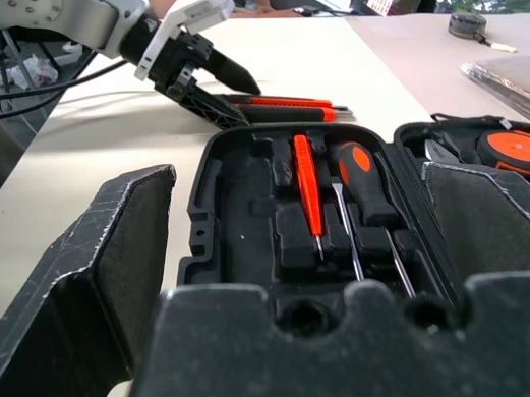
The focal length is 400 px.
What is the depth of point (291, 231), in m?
0.25
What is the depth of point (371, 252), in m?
0.24
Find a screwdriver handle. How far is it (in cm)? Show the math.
Pixel: (357, 168)
Opposite edges: (350, 192), (379, 179)
Apparent size = √((379 - 350)² + (192 - 179)²) = 32 px
Physical size ≈ 2.4 cm
Distance = focal length · physical size / apparent size = 400 · 2.4 / 32 = 30.0 cm
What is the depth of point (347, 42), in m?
0.61
